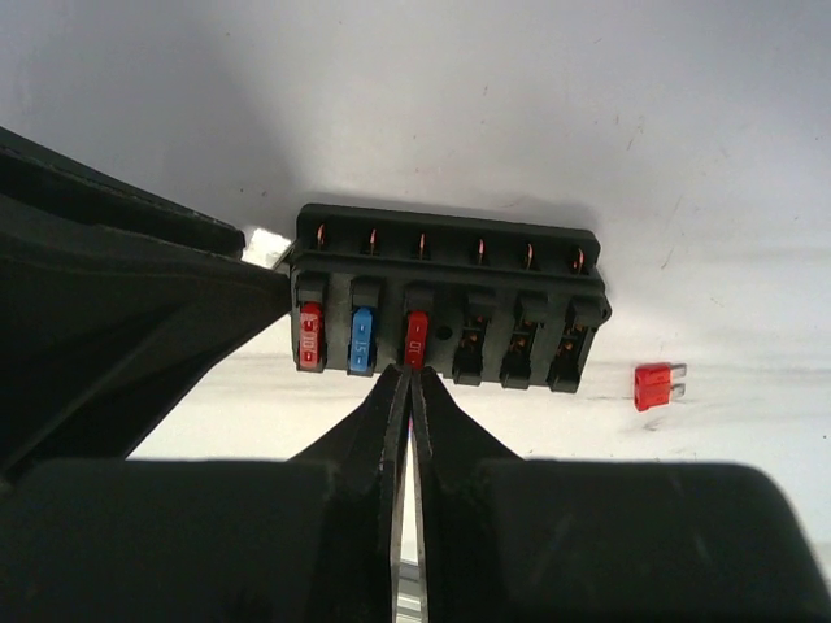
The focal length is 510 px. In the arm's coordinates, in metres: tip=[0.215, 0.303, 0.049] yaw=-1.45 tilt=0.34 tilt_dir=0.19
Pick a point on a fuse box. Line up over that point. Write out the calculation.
Fuse box: pixel (477, 299)
Where the gripper would land: (405, 322)
Offset right in the image ≈ 0.020 m
Offset up in the image ≈ 0.026 m
Image right, in the arm's axes = (cos(yaw), sin(yaw)) = (cos(-1.45), sin(-1.45)) = (0.121, -0.993)
Image up, in the arm's axes = (-sin(yaw), cos(yaw)) = (0.993, 0.121)
Move = offset right × image right + offset up × image up = 0.020 × (0.121, -0.993) + 0.026 × (0.993, 0.121) = (0.028, -0.017) m
Goal = tip + move = (0.215, 0.303) + (0.028, -0.017) = (0.243, 0.286) m
Distance to move = √(0.028² + (-0.017)²) = 0.033 m
Lined up before the move (within 0.02 m)? 0.033 ≥ 0.02, so no
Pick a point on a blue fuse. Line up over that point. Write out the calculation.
Blue fuse: pixel (361, 321)
Where the gripper would land: (405, 322)
Offset right in the image ≈ -0.010 m
Offset up in the image ≈ 0.021 m
Image right, in the arm's axes = (cos(yaw), sin(yaw)) = (cos(-1.45), sin(-1.45)) = (0.121, -0.993)
Image up, in the arm's axes = (-sin(yaw), cos(yaw)) = (0.993, 0.121)
Move = offset right × image right + offset up × image up = -0.010 × (0.121, -0.993) + 0.021 × (0.993, 0.121) = (0.020, 0.012) m
Goal = tip + move = (0.215, 0.303) + (0.020, 0.012) = (0.235, 0.315) m
Distance to move = √(0.020² + 0.012²) = 0.023 m
Lined up before the move (within 0.02 m)? 0.023 ≥ 0.02, so no
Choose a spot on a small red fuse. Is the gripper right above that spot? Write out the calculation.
Small red fuse: pixel (656, 388)
Where the gripper would land: (405, 322)
Offset right in the image ≈ 0.093 m
Offset up in the image ≈ -0.029 m
Image right, in the arm's axes = (cos(yaw), sin(yaw)) = (cos(-1.45), sin(-1.45)) = (0.121, -0.993)
Image up, in the arm's axes = (-sin(yaw), cos(yaw)) = (0.993, 0.121)
Move = offset right × image right + offset up × image up = 0.093 × (0.121, -0.993) + (-0.029) × (0.993, 0.121) = (-0.018, -0.096) m
Goal = tip + move = (0.215, 0.303) + (-0.018, -0.096) = (0.197, 0.207) m
Distance to move = √((-0.018)² + (-0.096)²) = 0.098 m
Lined up (within 0.02 m)? 0.098 ≥ 0.02, so no
